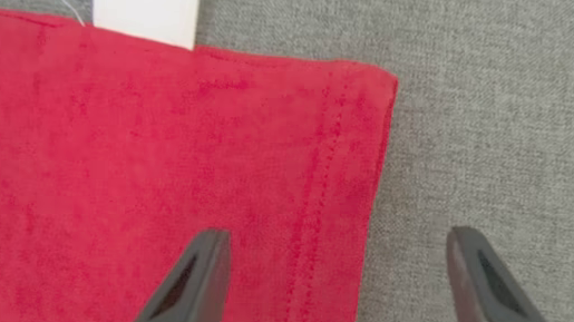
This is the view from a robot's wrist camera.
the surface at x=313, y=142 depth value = 14 cm
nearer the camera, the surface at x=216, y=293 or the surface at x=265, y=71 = The surface at x=216, y=293
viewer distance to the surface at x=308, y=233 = 14 cm
